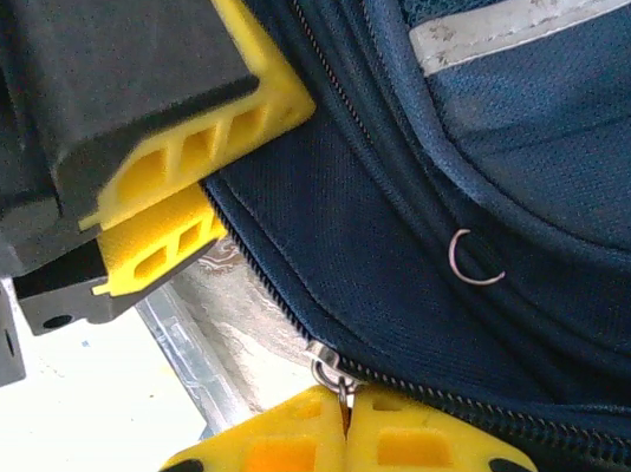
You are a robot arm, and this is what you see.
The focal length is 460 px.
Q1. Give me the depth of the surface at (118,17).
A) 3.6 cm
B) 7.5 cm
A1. B

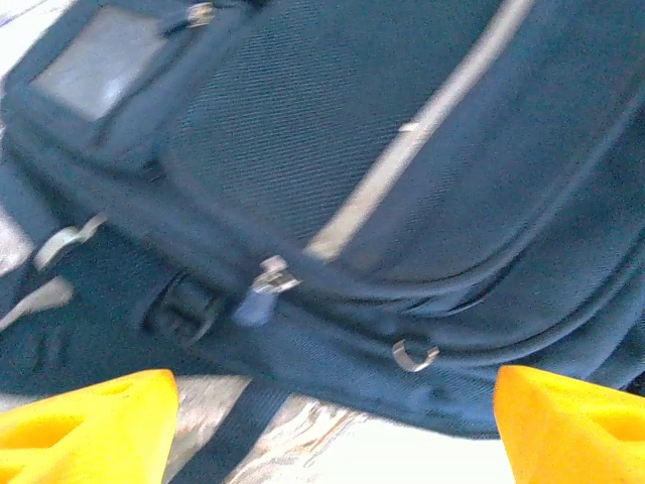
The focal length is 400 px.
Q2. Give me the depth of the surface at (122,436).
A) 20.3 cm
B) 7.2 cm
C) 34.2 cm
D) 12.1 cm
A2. B

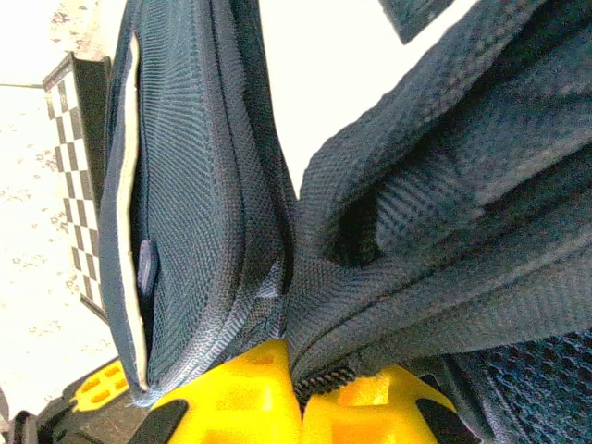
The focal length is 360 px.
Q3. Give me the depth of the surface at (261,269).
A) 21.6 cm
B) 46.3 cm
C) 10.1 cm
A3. C

